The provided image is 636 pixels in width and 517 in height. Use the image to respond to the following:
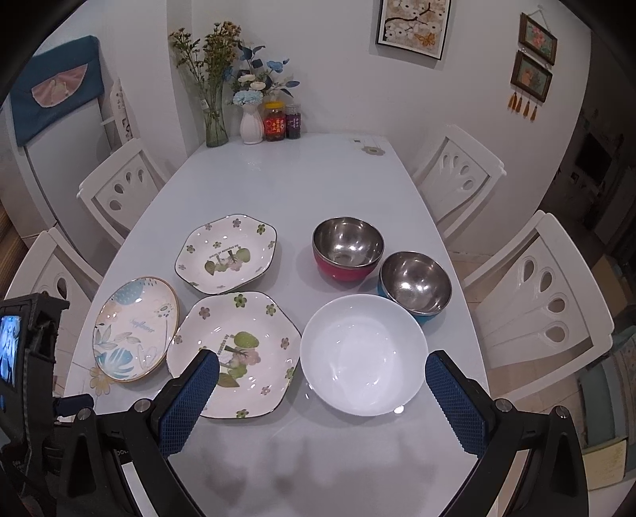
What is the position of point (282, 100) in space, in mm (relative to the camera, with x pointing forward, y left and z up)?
(712, 133, 643)

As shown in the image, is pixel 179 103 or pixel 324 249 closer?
pixel 324 249

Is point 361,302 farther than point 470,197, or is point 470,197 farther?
point 470,197

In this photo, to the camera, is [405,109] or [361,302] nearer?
[361,302]

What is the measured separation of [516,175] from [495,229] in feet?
1.29

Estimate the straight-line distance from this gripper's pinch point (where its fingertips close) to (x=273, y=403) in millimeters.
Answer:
173

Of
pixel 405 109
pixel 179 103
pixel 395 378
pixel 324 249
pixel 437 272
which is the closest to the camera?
pixel 395 378

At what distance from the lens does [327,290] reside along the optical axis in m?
0.40

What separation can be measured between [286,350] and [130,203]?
690 mm

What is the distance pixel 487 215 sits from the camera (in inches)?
44.41

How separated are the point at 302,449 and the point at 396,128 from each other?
1041 millimetres

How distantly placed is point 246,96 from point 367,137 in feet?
1.61

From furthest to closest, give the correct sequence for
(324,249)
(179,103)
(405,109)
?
1. (405,109)
2. (179,103)
3. (324,249)

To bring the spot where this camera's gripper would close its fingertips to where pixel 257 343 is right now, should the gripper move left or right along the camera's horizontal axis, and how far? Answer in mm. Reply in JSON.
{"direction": "left", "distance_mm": 86}

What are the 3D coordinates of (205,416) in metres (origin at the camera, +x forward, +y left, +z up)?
(0.234, 0.134, -0.162)

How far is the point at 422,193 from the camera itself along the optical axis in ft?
2.76

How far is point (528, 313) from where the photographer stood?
406 mm

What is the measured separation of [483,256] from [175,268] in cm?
169.7

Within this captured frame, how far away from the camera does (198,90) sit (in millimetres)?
599

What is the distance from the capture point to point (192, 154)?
739 millimetres

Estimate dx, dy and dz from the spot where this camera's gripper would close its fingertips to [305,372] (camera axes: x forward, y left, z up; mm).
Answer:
(122, 17, -65)

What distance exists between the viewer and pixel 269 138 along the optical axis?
78.0cm

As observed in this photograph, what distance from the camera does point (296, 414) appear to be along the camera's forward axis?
27.5 centimetres

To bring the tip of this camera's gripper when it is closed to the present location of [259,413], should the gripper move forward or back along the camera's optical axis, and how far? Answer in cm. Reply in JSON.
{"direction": "forward", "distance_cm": 11.7}

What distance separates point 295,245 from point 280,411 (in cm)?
29.1

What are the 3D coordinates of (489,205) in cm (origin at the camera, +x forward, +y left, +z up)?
(106.7, -92.9, 40.3)

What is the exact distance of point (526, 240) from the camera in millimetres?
438
